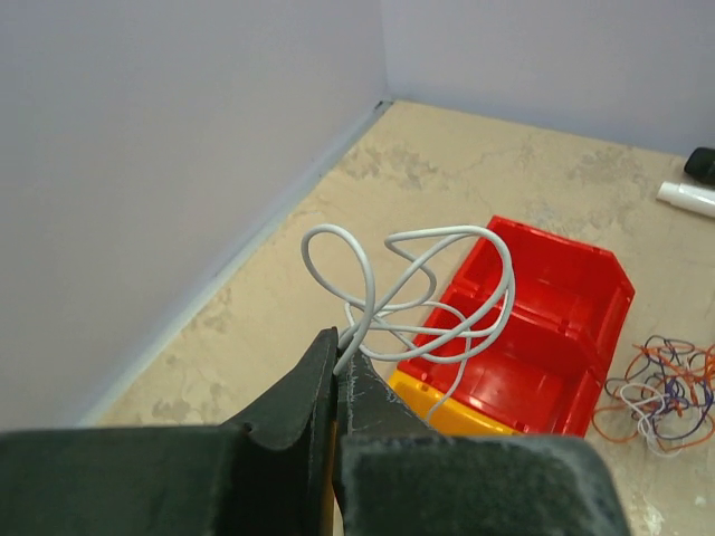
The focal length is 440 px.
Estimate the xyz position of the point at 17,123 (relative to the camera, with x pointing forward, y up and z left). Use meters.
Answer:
(0.392, 0.135, 0.316)

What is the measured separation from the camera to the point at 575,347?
0.428 m

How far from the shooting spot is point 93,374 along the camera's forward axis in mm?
529

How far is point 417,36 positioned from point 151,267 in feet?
2.039

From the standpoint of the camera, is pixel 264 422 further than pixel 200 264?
No

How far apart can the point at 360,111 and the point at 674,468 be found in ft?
2.414

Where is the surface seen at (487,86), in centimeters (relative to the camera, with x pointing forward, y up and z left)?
(79.9, 34.1, -22.7)

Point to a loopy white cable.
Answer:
(430, 293)

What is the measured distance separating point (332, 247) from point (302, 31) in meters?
0.332

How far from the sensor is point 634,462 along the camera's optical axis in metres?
0.416

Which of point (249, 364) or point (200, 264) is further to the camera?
point (200, 264)

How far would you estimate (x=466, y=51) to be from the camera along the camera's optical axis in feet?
2.546

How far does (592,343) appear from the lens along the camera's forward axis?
1.419 ft

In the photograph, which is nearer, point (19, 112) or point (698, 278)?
point (19, 112)

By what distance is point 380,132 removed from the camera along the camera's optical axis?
0.823 metres

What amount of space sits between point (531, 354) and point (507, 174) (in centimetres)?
33.7

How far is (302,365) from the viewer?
0.367 feet

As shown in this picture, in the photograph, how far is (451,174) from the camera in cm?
72.0
